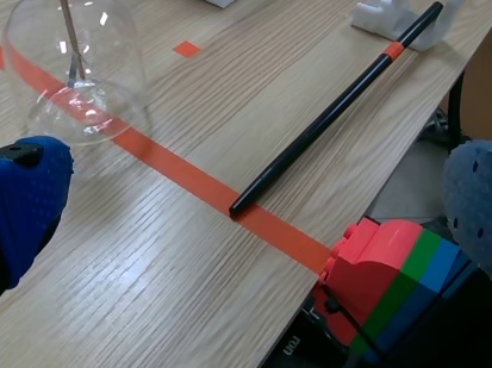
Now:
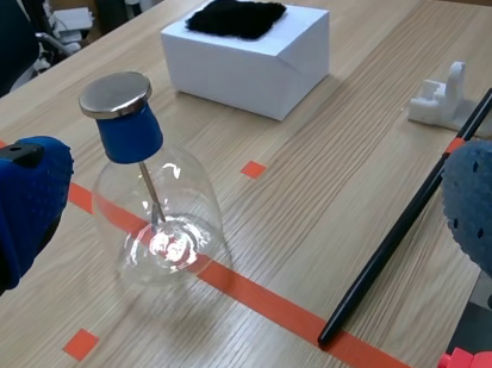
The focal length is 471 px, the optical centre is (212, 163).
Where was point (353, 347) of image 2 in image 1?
[263, 219]
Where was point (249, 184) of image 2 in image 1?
[181, 62]
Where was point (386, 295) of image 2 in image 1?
[303, 177]
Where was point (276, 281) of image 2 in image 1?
[195, 154]
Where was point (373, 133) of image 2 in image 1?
[314, 33]
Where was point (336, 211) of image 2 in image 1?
[266, 97]
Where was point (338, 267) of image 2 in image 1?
[260, 147]
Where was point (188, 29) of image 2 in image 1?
out of view
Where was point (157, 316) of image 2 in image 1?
hidden
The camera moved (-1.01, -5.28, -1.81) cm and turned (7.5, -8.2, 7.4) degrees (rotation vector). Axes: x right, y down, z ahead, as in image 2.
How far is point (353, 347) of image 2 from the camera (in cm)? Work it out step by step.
In image 1: (263, 219)
Lens distortion: small
Corrected for the turn = (263, 219) rotated by (-7.5, 8.2, -7.4) degrees = (346, 273)
Parallax in y = 273 - 347 = -74 px
Pixels from centre = 273 - 163 = 110 px
Depth = (focal length × move down - pixels from centre × move ahead) / parallax = (471 × (-5.28) - 110 × (-1.81)) / (-74) = (-2486.88 - (-199.1)) / (-74) = -2287.78 / (-74) = 30.9 cm
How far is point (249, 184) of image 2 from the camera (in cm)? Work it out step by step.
In image 1: (181, 62)
Lens distortion: small
Corrected for the turn = (181, 62) rotated by (-7.5, 8.2, -7.4) degrees = (240, 125)
Parallax in y = 125 - 184 = -59 px
Pixels from centre = 125 - 163 = -38 px
Depth = (focal length × move down - pixels from centre × move ahead) / parallax = (471 × (-5.28) - (-38) × (-1.81)) / (-59) = (-2486.88 - 68.78) / (-59) = -2555.66 / (-59) = 43.3 cm
